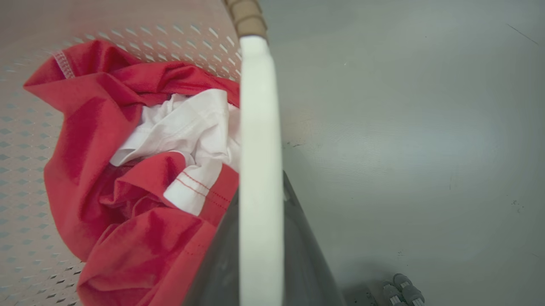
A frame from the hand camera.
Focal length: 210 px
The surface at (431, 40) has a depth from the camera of 28.9 centimetres.
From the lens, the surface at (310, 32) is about 33.6 centimetres away.
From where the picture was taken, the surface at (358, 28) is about 32.1 centimetres away.
